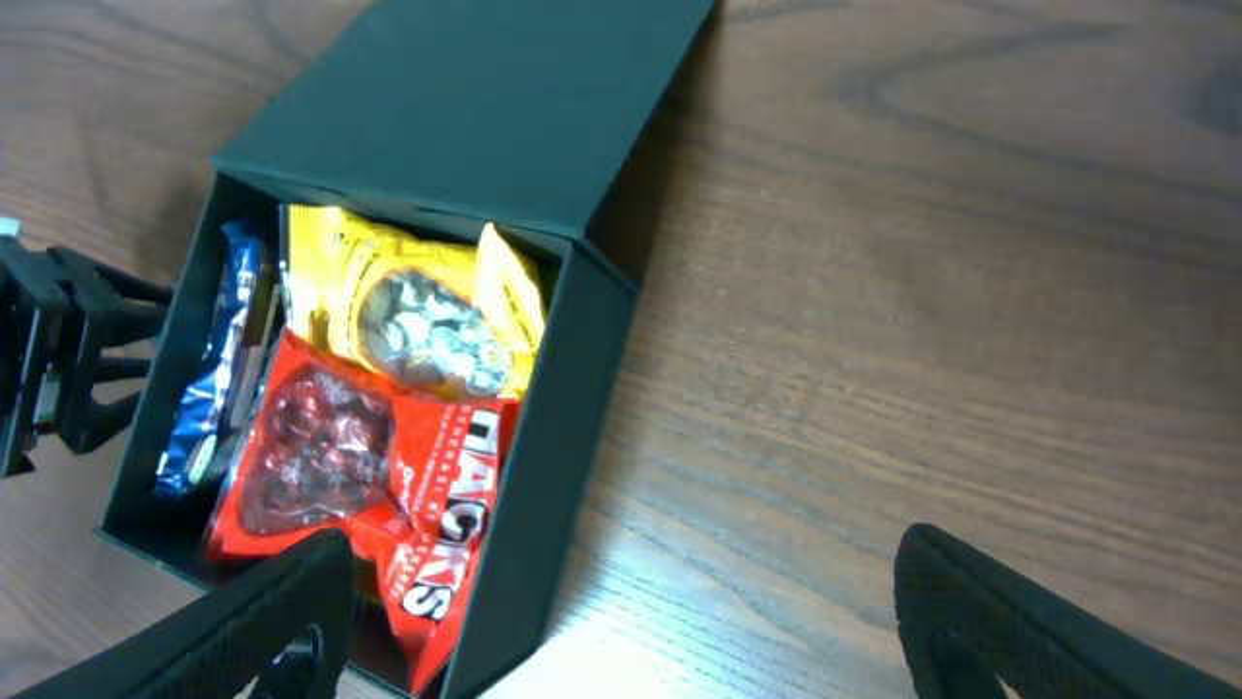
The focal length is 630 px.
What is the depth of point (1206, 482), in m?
0.229
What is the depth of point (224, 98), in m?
0.419
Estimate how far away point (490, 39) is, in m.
0.326
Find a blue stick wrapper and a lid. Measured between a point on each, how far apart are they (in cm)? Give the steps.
Blue stick wrapper: pixel (200, 408), depth ≈ 29.7 cm
Lid: pixel (468, 109), depth ≈ 29.3 cm
Difference across the image ≈ 19.0 cm
Depth difference = 29.7 − 29.3 = 0.4 cm
Distance = √(difference across the image² + depth difference²) = √(19.0² + 0.4²) = 19.0 cm
